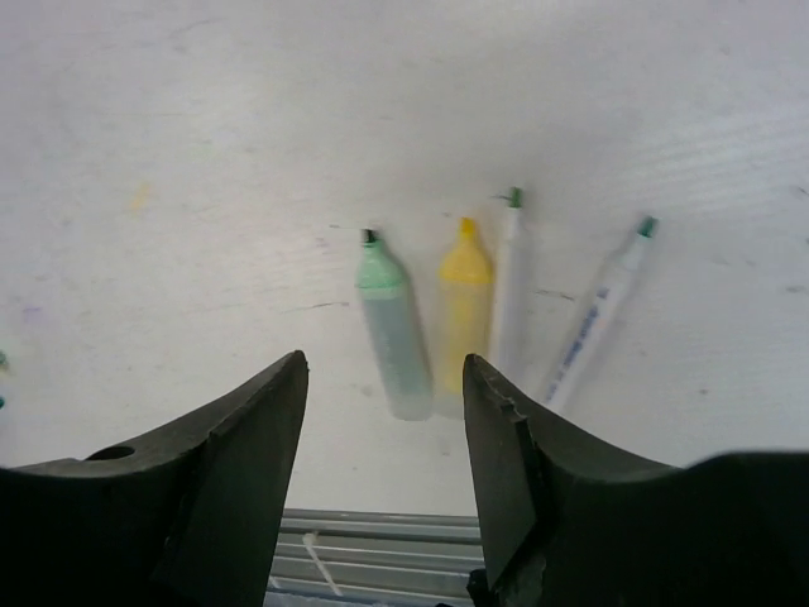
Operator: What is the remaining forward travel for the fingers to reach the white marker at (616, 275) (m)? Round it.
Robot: 0.05 m from the fingertips.
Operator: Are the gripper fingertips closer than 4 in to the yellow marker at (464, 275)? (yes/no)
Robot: Yes
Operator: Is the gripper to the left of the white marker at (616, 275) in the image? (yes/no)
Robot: Yes
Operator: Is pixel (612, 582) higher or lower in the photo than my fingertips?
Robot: In the photo, pixel (612, 582) appears lower than the fingertips.
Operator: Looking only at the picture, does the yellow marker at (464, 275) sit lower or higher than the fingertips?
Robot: The yellow marker at (464, 275) is higher in the picture.
